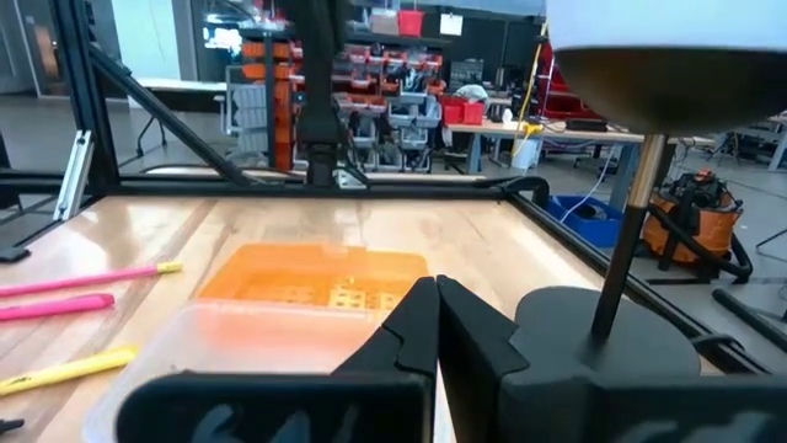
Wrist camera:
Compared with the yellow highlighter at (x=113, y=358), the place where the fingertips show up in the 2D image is higher.
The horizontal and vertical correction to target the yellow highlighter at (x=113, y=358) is 23.4 cm left and 15.3 cm down.
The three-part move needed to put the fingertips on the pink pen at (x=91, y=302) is 30.3 cm left, 14.7 cm down and 23.0 cm forward.
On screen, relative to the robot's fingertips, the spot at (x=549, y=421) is lower.
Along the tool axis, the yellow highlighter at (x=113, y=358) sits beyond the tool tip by 15.7 cm.
